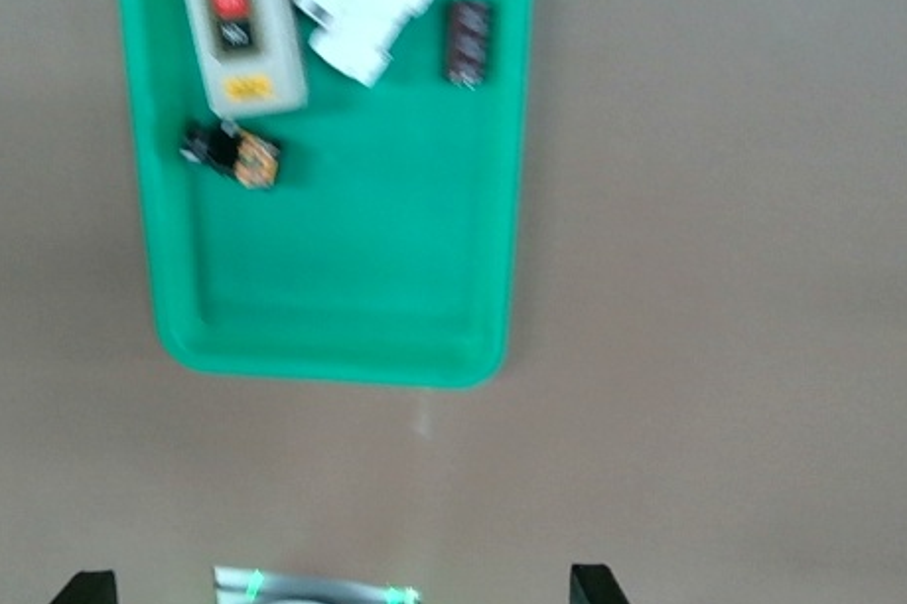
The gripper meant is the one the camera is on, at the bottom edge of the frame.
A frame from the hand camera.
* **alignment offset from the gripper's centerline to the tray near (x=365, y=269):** left 0.01 m and up 0.04 m
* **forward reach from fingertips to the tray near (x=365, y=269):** 0.42 m
